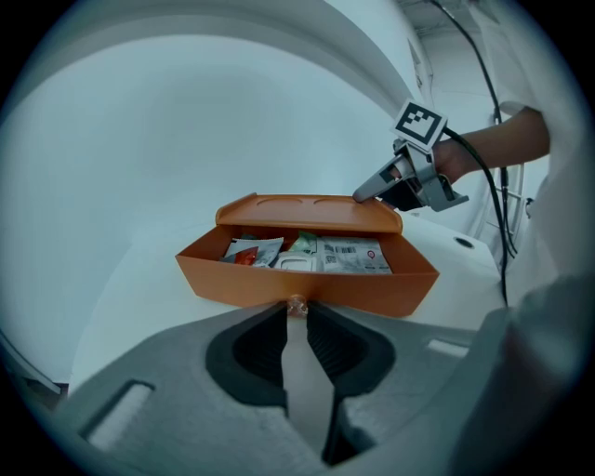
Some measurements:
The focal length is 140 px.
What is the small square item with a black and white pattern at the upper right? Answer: A fiducial marker
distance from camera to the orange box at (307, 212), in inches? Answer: 6.9 inches
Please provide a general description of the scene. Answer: A wide-angle view shows an open container holding several packets on a white surface. A person at the right operates a hand-held gripper near the container's raised lid, while another gripper's dark fingers appear in the foreground.
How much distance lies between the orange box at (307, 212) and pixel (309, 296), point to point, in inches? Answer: 4.0 inches
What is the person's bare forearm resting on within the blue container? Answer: The container is orange, not blue.
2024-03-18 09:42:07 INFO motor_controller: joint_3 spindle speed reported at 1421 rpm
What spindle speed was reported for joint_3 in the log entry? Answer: The reported spindle speed for joint_3 was 1421 rpm.
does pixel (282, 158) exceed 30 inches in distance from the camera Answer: no
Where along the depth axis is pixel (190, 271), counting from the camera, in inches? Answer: 5.1 inches
